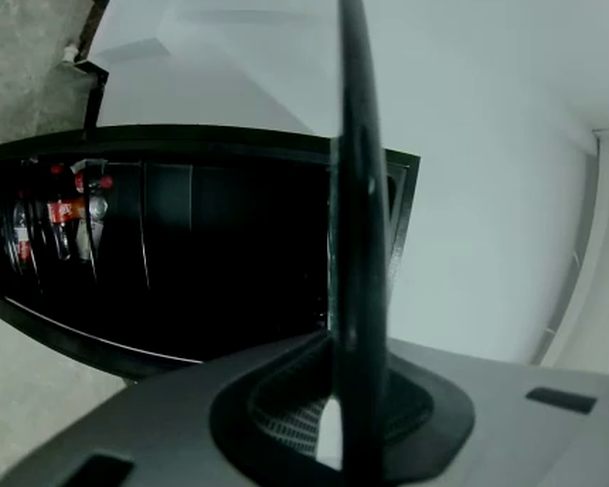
Seen from the camera, which is farther off, the spot at pixel (524, 230) or the spot at pixel (428, 119)?
Answer:
The spot at pixel (524, 230).
Check which of the spot at pixel (489, 109) and the spot at pixel (510, 232) is farther from the camera.
Answer:
The spot at pixel (510, 232).
Tell me the distance between the camera and the spot at pixel (174, 363). Answer in cm.
Answer:
31.9 centimeters.
What depth does the camera see the spot at pixel (302, 160) at in cm?
Answer:
25.6 centimeters.
